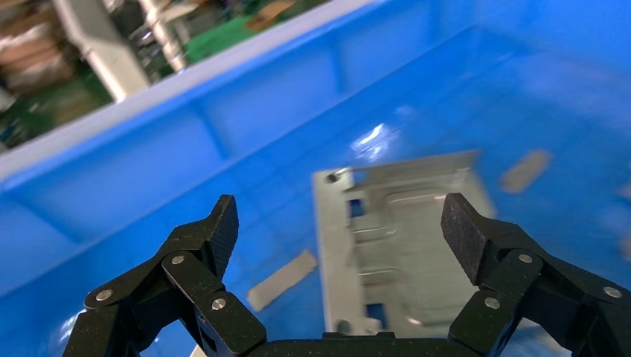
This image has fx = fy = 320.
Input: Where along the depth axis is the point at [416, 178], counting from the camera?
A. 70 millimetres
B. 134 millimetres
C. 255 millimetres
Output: C. 255 millimetres
